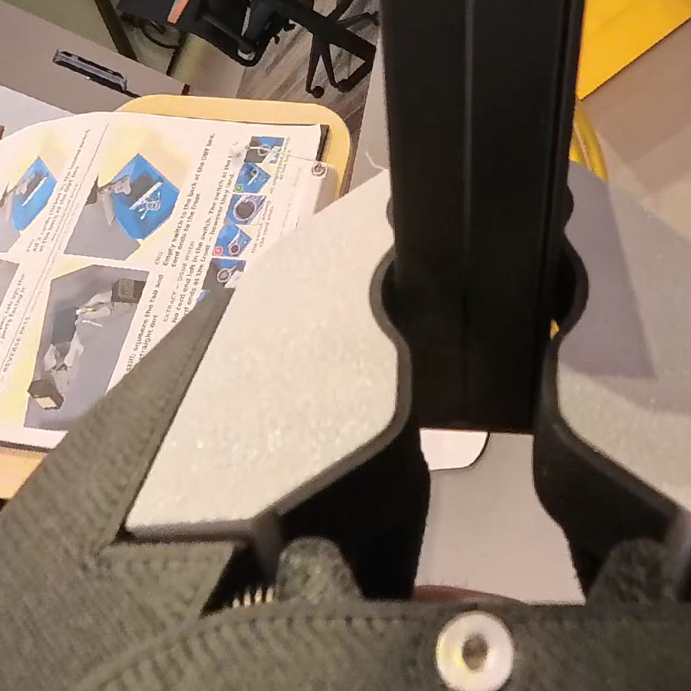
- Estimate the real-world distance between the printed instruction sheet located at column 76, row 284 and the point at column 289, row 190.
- 18.2 cm
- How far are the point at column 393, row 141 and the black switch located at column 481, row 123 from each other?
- 1.2 cm
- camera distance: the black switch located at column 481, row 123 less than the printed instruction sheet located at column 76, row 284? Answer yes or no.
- yes
